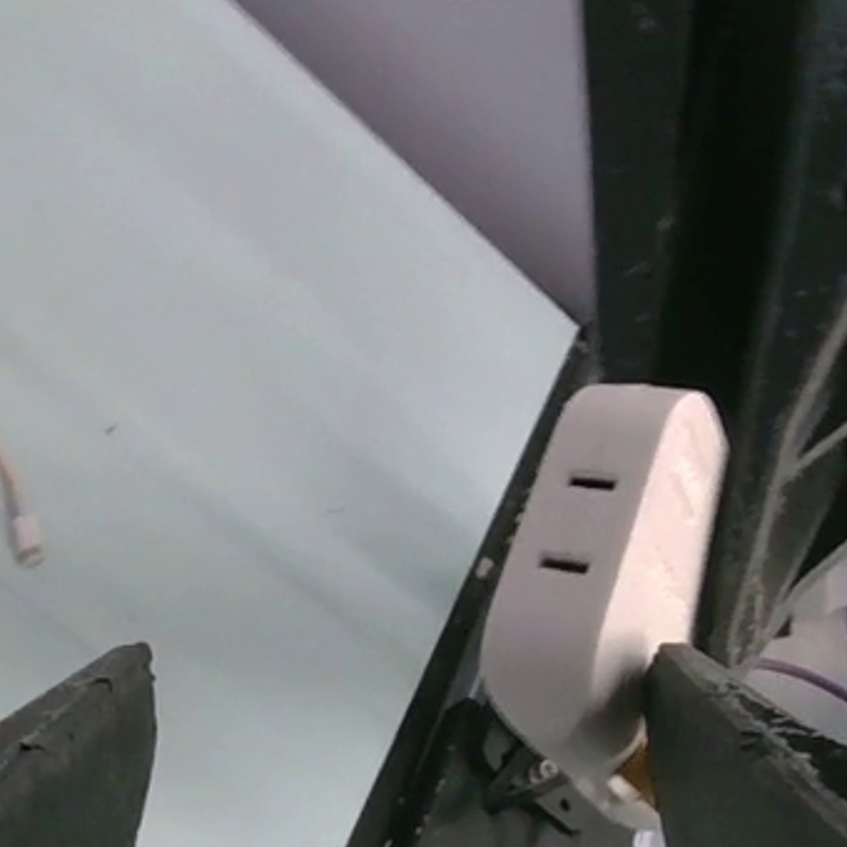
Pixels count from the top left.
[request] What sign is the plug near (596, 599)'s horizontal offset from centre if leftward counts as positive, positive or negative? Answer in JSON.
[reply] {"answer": "negative"}
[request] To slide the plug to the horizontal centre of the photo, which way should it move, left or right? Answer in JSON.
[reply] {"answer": "left"}
